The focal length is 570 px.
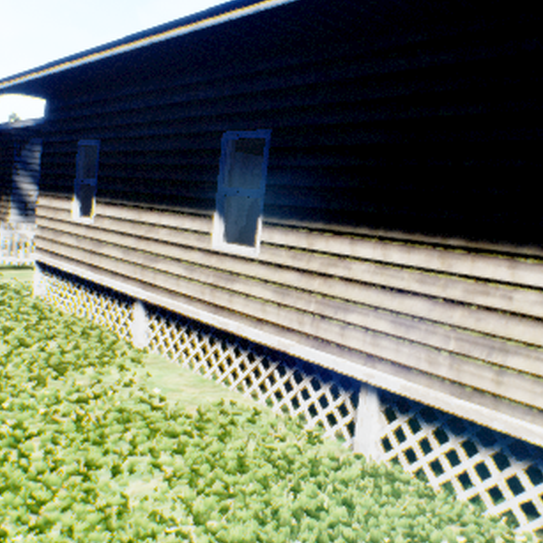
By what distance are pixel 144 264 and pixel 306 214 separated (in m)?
3.87

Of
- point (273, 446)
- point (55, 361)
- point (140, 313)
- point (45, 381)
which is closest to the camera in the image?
point (273, 446)

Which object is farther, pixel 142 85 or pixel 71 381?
pixel 142 85

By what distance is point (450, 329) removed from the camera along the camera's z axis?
499 centimetres

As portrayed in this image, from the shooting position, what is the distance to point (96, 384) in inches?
296

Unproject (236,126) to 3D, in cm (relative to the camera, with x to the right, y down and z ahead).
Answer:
(-44, -193, 754)

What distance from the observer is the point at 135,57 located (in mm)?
8070

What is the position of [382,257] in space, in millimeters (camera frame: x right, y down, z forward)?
(1136, -147, 5603)

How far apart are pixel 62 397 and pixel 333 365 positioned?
3240mm

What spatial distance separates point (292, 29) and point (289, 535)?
4.85m

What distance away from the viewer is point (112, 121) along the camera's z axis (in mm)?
10427

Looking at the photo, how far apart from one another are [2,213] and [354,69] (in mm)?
18794

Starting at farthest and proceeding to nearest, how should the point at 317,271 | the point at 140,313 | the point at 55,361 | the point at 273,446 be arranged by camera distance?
the point at 140,313, the point at 55,361, the point at 317,271, the point at 273,446

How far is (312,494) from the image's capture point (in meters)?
4.98

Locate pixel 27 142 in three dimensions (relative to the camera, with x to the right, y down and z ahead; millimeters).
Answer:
(-8555, -4604, 20809)

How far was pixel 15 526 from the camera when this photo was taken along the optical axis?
418cm

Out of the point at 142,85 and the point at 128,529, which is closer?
the point at 128,529

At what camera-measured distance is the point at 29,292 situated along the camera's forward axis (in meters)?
13.8

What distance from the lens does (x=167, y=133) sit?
351 inches

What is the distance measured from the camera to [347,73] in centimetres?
601

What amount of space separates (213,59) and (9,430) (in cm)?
509

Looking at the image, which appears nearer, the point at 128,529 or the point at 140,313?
the point at 128,529

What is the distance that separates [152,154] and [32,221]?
13.8 meters
